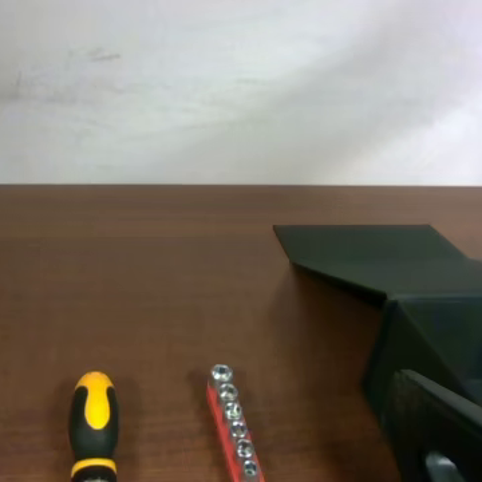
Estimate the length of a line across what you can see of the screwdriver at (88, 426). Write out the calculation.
Physical span ~ 2.8 cm
Edges: (68, 426), (118, 426)
Span in the image = 118 - 68 = 50 px
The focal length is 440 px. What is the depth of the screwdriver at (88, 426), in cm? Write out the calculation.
Depth = focal length * physical span / span in the image = 440 * 2.8 / 50 = 24.6 cm
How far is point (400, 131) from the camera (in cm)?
61.5
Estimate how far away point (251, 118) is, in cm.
58.6
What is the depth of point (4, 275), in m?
0.417
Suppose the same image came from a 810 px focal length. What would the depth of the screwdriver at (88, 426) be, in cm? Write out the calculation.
Depth = focal length * physical span / span in the image = 810 * 2.8 / 50 = 45.4 cm
